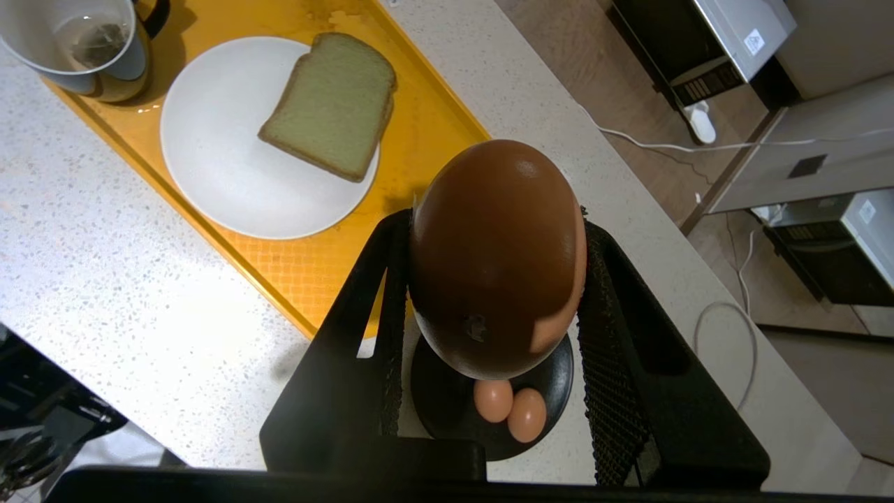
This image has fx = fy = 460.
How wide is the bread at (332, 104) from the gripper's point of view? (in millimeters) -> Something like 99 mm.
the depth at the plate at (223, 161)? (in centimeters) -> Roughly 43.6 cm.
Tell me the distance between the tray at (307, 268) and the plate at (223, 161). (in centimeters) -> About 12.9 cm apart.
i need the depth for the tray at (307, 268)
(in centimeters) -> The depth is 45.6 cm.
